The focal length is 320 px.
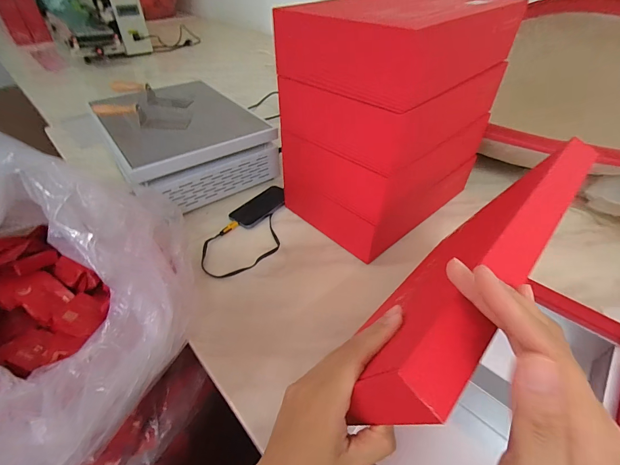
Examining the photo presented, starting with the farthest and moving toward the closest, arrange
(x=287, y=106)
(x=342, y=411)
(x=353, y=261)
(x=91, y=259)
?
(x=353, y=261)
(x=287, y=106)
(x=91, y=259)
(x=342, y=411)

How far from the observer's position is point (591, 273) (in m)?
0.573

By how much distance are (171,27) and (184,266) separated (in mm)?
1864

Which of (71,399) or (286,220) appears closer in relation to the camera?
(71,399)

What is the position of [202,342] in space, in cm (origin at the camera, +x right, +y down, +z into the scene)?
(-15.5, 15.9, 46.1)

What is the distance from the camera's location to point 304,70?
46.6cm

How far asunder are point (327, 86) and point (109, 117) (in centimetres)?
53.0

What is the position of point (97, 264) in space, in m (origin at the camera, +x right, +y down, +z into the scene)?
(-0.216, 0.032, 0.324)

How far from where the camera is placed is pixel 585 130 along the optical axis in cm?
100.6

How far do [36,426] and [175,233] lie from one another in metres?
0.243

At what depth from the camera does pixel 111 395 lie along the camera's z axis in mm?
336

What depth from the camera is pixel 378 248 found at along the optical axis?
57.6 centimetres

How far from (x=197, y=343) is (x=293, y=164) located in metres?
0.347

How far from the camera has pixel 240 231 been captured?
0.650m

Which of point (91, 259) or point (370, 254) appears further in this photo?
point (370, 254)

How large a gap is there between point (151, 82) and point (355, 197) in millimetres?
1652

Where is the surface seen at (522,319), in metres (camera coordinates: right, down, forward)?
(0.101, 0.041, 0.151)

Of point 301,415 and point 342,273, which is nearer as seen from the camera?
point 301,415

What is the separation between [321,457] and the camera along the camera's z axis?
0.661 feet

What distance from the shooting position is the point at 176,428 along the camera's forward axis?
48.9 centimetres

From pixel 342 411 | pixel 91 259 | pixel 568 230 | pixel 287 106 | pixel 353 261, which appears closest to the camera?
pixel 342 411

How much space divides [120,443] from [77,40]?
67.26 inches

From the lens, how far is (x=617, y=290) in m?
0.545
